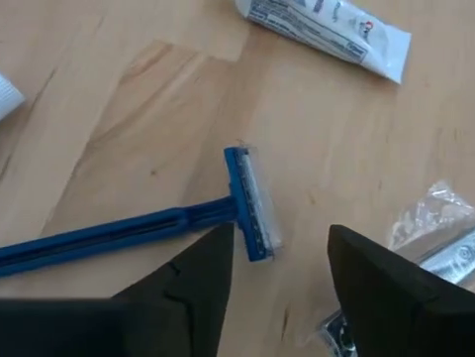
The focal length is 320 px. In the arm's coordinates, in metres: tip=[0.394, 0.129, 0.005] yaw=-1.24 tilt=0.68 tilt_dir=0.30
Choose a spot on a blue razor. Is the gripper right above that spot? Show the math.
Blue razor: at (142, 230)
Where the gripper would land: (283, 241)
Error right in the picture: about -0.054 m
Error up in the picture: about 0.004 m
Picture right, in the arm's axes = (cos(yaw), sin(yaw)) = (cos(-1.24), sin(-1.24)) = (0.325, -0.946)
Picture up, in the arm's axes = (-sin(yaw), cos(yaw)) = (0.946, 0.325)
Move = error right * picture right + error up * picture up = -0.054 * (0.325, -0.946) + 0.004 * (0.946, 0.325) = (-0.014, 0.052) m
Goal = tip + move = (0.394, 0.129) + (-0.014, 0.052) = (0.380, 0.181) m
Length of the move = sqrt((-0.014)^2 + 0.052^2) = 0.054 m
Lined up (within 0.02 m)? 0.054 >= 0.02, so no
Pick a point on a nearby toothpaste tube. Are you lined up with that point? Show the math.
Nearby toothpaste tube: at (325, 32)
Where the gripper would land: (283, 241)
Error right in the picture: about 0.019 m
Error up in the picture: about 0.089 m
Picture right, in the arm's axes = (cos(yaw), sin(yaw)) = (cos(-1.24), sin(-1.24)) = (0.325, -0.946)
Picture up, in the arm's axes = (-sin(yaw), cos(yaw)) = (0.946, 0.325)
Move = error right * picture right + error up * picture up = 0.019 * (0.325, -0.946) + 0.089 * (0.946, 0.325) = (0.090, 0.011) m
Goal = tip + move = (0.394, 0.129) + (0.090, 0.011) = (0.484, 0.140) m
Length of the move = sqrt(0.090^2 + 0.011^2) = 0.091 m
Lined up (within 0.02 m)? 0.091 >= 0.02, so no
